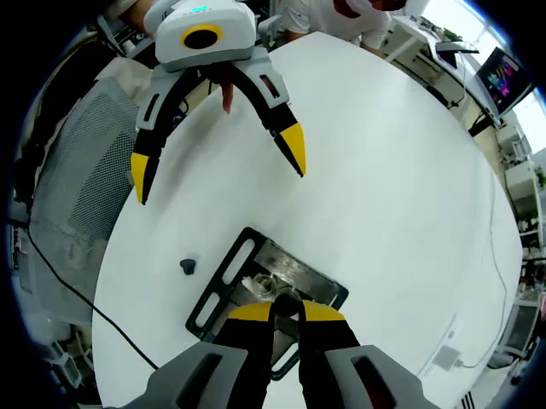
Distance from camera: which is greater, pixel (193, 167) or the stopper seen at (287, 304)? Pixel (193, 167)
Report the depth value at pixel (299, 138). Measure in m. 0.146 m
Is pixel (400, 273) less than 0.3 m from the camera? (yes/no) Yes
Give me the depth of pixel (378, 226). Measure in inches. 7.8 in
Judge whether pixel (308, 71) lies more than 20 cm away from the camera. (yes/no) Yes
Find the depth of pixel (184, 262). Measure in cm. 17.3 cm
